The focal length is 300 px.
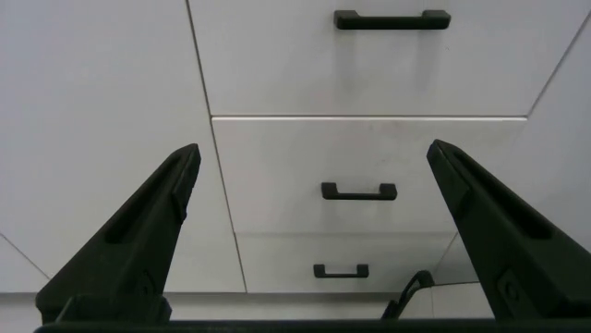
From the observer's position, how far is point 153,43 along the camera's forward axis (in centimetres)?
29.8

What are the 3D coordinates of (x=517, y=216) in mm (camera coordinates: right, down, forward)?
(64, 13, 87)

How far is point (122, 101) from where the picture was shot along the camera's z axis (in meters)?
0.338

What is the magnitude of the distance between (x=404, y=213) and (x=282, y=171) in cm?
20.3

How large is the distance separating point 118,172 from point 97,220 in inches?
4.74

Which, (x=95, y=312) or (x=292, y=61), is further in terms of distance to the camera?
(x=292, y=61)

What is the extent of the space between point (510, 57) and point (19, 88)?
20.63 inches

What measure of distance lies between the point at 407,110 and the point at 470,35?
3.66 inches

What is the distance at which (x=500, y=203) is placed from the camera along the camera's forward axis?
93mm

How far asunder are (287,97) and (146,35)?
0.151m

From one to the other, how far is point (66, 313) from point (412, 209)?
1.497ft

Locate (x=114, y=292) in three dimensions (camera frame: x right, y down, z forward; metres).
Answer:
(-0.039, 0.026, 0.066)

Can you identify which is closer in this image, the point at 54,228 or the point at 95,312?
the point at 95,312

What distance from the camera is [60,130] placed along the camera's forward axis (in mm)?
363

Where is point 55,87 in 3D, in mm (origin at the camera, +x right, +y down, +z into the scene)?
(-260, -90, 328)

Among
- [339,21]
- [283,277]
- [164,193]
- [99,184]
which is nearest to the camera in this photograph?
[164,193]

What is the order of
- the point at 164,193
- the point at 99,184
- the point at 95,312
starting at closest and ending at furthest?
1. the point at 95,312
2. the point at 164,193
3. the point at 99,184

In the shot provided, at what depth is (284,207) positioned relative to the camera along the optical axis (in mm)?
450

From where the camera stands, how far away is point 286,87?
33.0 centimetres

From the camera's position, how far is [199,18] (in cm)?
28.4

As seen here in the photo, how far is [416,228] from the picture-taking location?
490mm

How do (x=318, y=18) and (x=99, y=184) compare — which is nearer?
(x=318, y=18)

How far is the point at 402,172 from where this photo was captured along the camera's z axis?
1.349ft
